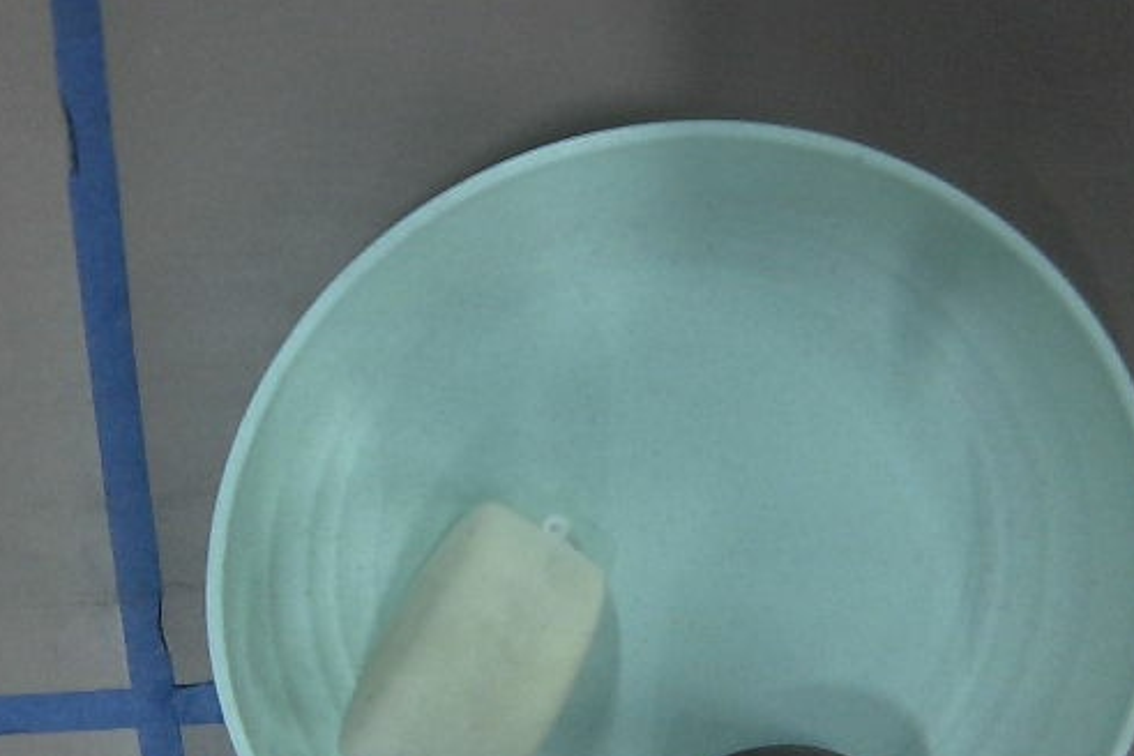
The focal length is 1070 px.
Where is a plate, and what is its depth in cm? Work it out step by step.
Position in the image: (837, 432)
Edges: (220, 690), (1129, 380)
Span in the image = √((1129 − 220)² + (690 − 380)²) = 960 px
True span ≈ 19.4 cm
Depth = focal length × true span / span in the image = 1070 × 19.4 / 960 = 21.6 cm
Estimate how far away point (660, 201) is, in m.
0.216
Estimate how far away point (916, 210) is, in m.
0.209
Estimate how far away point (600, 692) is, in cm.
24.9
